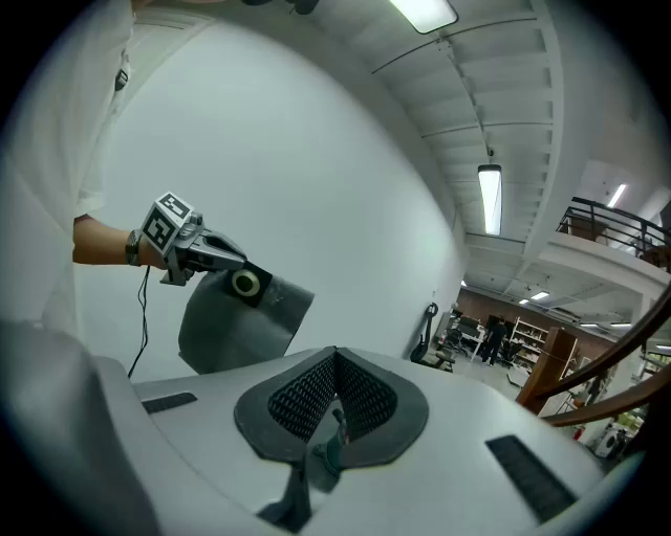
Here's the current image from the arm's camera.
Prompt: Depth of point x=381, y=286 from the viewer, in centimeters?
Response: 117.0 centimeters

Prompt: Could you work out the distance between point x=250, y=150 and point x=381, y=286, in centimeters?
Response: 113.7 centimeters

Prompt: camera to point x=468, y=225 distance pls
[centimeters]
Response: 215.3 centimeters

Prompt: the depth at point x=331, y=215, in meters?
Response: 0.787 meters

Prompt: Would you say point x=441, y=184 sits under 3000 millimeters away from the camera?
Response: yes

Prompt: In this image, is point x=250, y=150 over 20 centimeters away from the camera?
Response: yes

